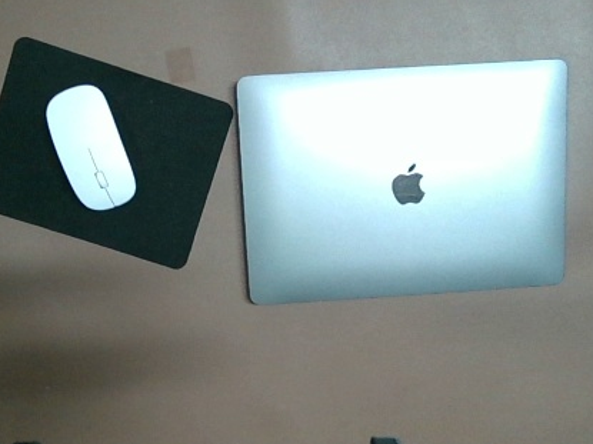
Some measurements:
(1) Would turning the camera to the right make the silver-grey laptop drift toward the edge of the frame?
Solution: no
(2) A person stands in front of the camera, facing it. Which of their hands, left or right, is farther from the silver-grey laptop?
Solution: right
